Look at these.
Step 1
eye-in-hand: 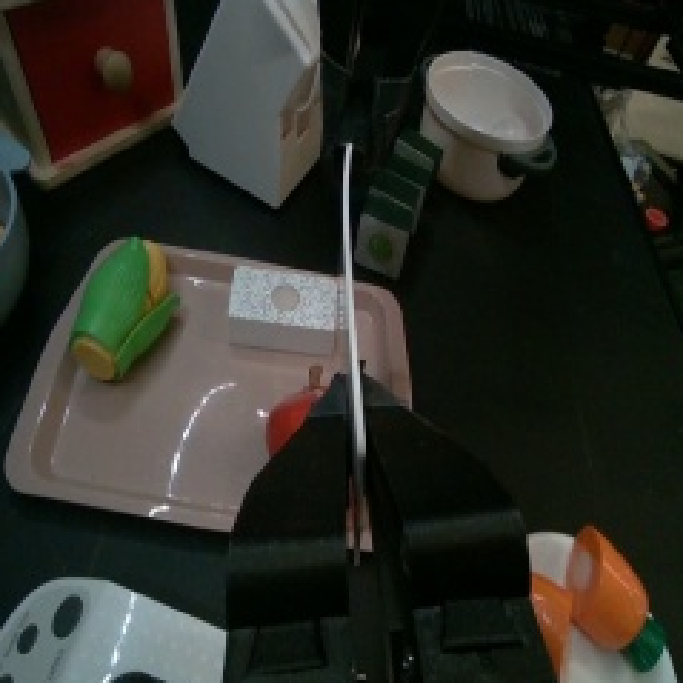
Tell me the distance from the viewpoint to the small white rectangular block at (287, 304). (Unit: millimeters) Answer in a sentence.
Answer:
From the lens, the small white rectangular block at (287, 304) is about 295 millimeters away.
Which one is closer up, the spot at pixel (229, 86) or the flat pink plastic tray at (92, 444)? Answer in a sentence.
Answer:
Of the spot at pixel (229, 86) and the flat pink plastic tray at (92, 444), the lower depth value goes to the flat pink plastic tray at (92, 444).
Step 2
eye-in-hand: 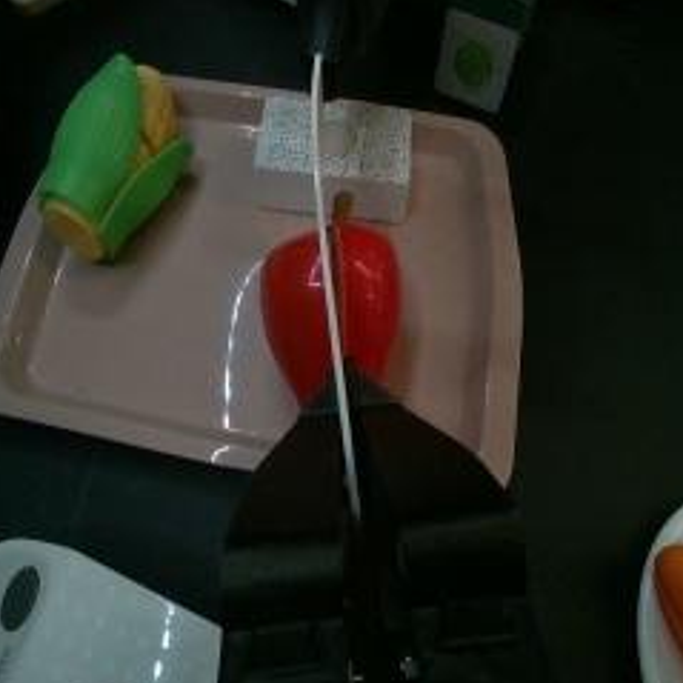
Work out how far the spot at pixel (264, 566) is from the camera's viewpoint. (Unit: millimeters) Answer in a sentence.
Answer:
From the viewpoint of this photo, the spot at pixel (264, 566) is 71 millimeters away.
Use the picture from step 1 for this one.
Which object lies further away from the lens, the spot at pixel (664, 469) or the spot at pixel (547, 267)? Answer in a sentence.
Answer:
Looking at the spot at pixel (664, 469) and the spot at pixel (547, 267), the one further back is the spot at pixel (547, 267).
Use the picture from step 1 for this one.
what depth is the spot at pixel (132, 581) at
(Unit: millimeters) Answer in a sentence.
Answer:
The range from the camera to the spot at pixel (132, 581) is 230 millimeters.
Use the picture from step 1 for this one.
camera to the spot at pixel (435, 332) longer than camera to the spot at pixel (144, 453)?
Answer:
Yes
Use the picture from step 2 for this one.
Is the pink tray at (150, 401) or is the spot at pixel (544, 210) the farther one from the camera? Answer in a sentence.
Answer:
Measured from the camera, the farther of the pink tray at (150, 401) and the spot at pixel (544, 210) is the spot at pixel (544, 210).
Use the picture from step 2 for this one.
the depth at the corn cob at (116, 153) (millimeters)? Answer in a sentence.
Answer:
From where the picture was taken, the corn cob at (116, 153) is about 198 millimeters away.
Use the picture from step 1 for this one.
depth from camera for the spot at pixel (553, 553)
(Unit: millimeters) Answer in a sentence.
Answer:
Along the camera's viewing axis, the spot at pixel (553, 553) is 256 millimeters out.
